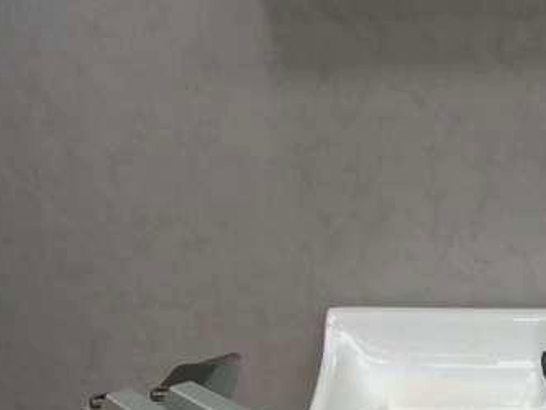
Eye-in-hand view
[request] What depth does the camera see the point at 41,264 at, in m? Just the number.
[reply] 0.719
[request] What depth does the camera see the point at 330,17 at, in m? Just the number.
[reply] 0.612
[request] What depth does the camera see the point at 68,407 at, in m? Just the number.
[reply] 0.752
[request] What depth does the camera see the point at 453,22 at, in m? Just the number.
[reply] 0.591
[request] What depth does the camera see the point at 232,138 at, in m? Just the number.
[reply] 0.654
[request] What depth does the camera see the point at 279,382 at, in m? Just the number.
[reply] 0.700
